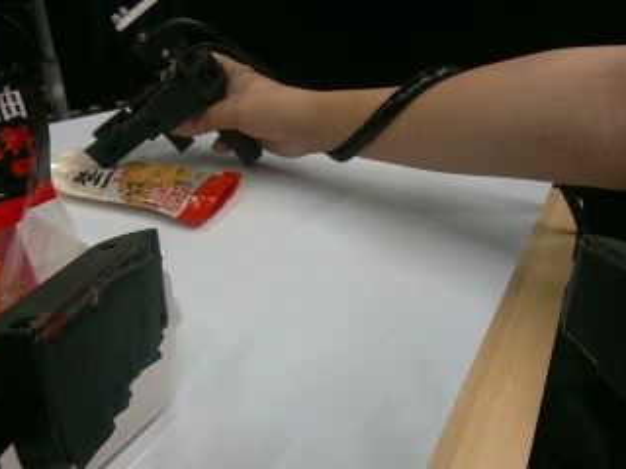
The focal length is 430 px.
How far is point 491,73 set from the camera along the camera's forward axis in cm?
28.9

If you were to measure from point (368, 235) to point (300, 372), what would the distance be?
154 mm

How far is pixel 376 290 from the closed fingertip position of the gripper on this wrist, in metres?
0.186

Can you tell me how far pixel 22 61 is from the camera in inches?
5.97

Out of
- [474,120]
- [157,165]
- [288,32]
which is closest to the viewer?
[474,120]

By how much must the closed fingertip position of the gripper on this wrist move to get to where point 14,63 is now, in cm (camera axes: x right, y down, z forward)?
(-11.6, -6.7, 3.6)

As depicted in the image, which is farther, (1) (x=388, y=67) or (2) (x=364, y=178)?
(1) (x=388, y=67)

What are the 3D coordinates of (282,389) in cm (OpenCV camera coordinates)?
(-1.5, 8.0, 21.8)

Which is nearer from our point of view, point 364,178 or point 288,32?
point 364,178

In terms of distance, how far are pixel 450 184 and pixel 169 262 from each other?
0.307 metres

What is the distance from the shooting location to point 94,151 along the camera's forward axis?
37.0cm

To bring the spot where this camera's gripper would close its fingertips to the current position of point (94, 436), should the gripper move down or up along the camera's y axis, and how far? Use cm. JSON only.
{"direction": "down", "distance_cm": 2.6}

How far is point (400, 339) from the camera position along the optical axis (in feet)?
0.842

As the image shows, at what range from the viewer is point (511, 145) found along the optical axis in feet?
0.929

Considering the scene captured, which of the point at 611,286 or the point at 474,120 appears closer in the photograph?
the point at 611,286

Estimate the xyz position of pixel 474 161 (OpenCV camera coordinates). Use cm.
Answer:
(11.7, -5.3, 30.3)

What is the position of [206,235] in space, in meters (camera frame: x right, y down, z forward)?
(-0.082, 0.001, 0.329)

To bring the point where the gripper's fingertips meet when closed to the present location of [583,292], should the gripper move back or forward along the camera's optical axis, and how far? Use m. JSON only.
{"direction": "back", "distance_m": 0.029}

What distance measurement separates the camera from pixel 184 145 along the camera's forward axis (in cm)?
42.9

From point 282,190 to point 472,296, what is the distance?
198 millimetres

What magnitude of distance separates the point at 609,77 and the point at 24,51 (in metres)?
0.301

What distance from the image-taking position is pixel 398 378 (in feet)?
0.758

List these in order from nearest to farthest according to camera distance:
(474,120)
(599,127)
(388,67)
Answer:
(599,127), (474,120), (388,67)

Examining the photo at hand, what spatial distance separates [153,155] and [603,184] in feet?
1.303

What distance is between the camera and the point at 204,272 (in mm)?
291

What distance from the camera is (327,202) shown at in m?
0.396

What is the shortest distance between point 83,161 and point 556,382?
1.357 ft
